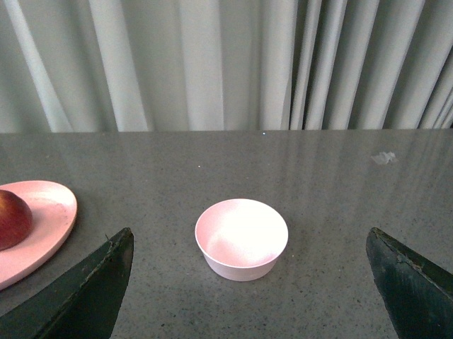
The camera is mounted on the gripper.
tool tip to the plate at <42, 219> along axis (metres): 0.26
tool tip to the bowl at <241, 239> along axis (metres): 0.23
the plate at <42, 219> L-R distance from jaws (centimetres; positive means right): -29
